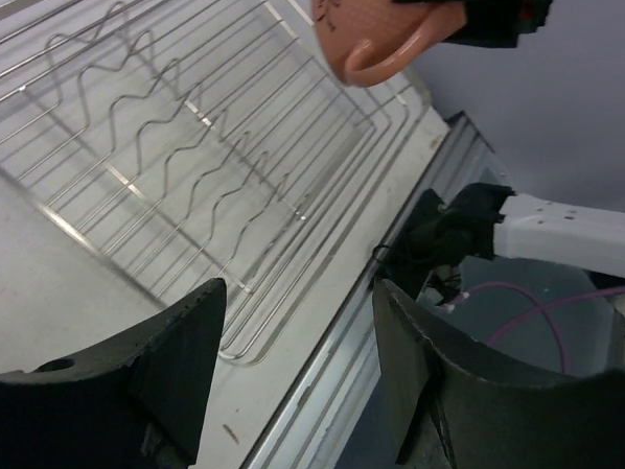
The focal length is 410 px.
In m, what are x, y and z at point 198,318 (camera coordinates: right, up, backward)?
(-0.033, -0.024, -0.119)

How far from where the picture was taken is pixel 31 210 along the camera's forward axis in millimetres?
358

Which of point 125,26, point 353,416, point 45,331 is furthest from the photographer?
point 353,416

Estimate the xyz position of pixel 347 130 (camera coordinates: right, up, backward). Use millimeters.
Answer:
(50, 148, -579)

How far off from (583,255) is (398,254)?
8.78 inches

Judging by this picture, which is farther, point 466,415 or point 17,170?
point 17,170

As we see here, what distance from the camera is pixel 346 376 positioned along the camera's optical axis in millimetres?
493

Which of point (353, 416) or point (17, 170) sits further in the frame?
point (353, 416)

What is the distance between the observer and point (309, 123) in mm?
545

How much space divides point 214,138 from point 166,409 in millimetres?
407

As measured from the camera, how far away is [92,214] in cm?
38.2

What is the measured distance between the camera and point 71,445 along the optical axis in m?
0.06

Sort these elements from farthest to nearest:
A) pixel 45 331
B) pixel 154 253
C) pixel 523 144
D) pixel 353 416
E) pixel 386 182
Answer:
pixel 523 144
pixel 386 182
pixel 353 416
pixel 154 253
pixel 45 331

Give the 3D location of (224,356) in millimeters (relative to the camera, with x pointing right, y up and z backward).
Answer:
(-91, -126, -421)

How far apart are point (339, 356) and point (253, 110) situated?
320 mm

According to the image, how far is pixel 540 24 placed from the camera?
292 millimetres

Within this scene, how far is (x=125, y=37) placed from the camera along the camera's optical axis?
0.43m

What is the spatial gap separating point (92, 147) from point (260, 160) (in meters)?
0.18

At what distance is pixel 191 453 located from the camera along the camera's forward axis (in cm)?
11.5

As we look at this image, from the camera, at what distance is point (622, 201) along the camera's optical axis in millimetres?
689

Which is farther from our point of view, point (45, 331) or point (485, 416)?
point (45, 331)

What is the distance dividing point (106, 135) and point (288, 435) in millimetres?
364

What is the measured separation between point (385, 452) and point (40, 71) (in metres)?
0.56
